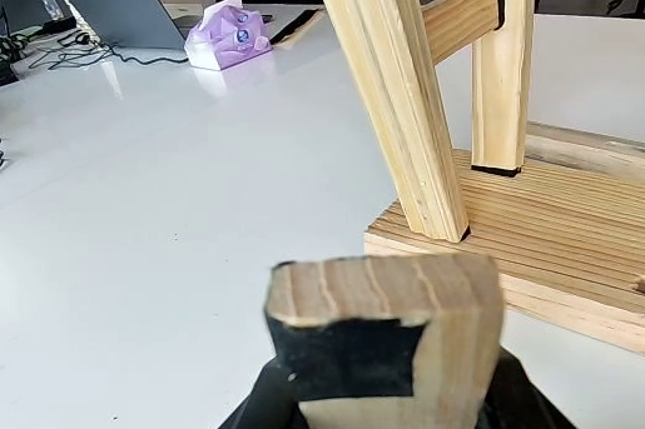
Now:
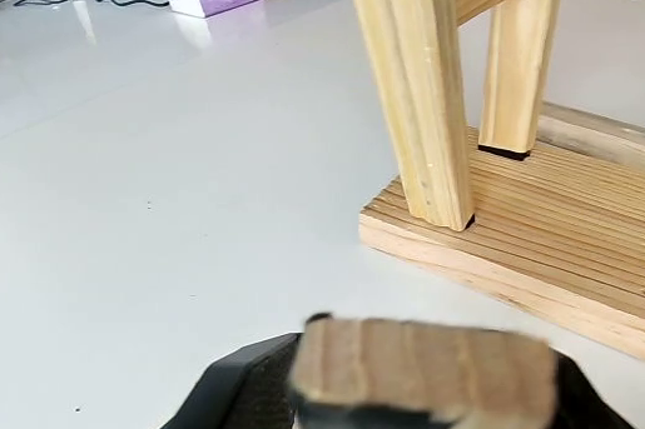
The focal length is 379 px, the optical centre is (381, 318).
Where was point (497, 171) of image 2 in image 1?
[489, 188]
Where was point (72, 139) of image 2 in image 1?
[103, 185]
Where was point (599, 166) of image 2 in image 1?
[587, 177]
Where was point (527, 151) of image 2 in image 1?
[517, 168]
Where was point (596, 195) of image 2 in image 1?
[585, 203]
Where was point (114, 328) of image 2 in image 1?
[144, 348]
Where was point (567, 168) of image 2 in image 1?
[557, 180]
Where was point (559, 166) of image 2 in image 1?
[548, 180]
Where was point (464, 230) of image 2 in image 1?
[460, 242]
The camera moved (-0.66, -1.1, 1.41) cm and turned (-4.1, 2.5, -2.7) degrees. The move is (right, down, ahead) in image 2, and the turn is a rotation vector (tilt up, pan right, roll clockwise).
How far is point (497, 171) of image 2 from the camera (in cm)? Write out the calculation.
Same point in image 1: (489, 188)
Lens distortion: small
Without the rotation = (489, 188) rotated by (4.1, -2.5, 2.7) degrees = (481, 164)
Parallax in x = 481 − 497 = -16 px
Pixels from centre = 481 − 381 = 100 px
Depth = (focal length × move right − pixels from centre × move ahead) / parallax = (379 × (-0.66) − 100 × 1.41) / (-16) = (-250.14 − 141) / (-16) = -391.14 / (-16) = 24.4 cm
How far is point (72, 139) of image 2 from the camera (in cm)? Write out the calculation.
Same point in image 1: (103, 185)
Lens distortion: small
Without the rotation = (103, 185) rotated by (4.1, -2.5, 2.7) degrees = (75, 134)
Parallax in y = 134 − 139 = -5 px, too small to triangulate
Estimated depth ≈ 36.3 cm
